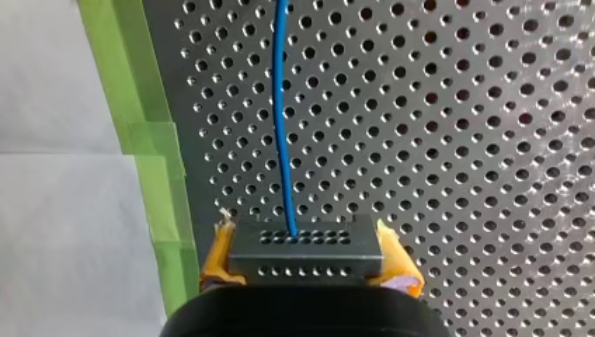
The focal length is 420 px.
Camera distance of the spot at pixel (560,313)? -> 0.335 metres
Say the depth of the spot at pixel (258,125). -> 0.318 metres
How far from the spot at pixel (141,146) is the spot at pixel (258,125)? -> 0.102 metres
